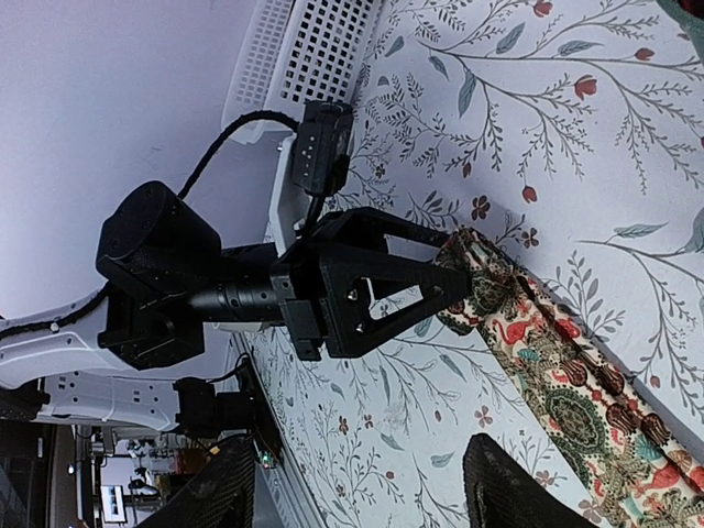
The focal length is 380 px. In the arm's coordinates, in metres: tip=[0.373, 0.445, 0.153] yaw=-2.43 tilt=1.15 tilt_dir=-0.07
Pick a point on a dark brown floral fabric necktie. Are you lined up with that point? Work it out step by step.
Dark brown floral fabric necktie: at (644, 479)
Where the gripper would land if lowered vertically: (574, 394)
Offset right in the picture: about 0.039 m
Offset up in the picture: about -0.043 m
Picture right, in the arm's axes = (cos(yaw), sin(yaw)) = (cos(-2.43), sin(-2.43)) = (-0.757, -0.653)
Picture up, in the arm's axes = (-sin(yaw), cos(yaw)) = (0.653, -0.757)
Move = offset right * picture right + offset up * picture up = 0.039 * (-0.757, -0.653) + (-0.043) * (0.653, -0.757) = (-0.058, 0.007) m
New position = tip + move = (0.373, 0.445) + (-0.058, 0.007) = (0.315, 0.452) m
Distance to move = sqrt((-0.058)^2 + 0.007^2) = 0.058 m
Lined up (within 0.02 m)? 0.058 >= 0.02, so no
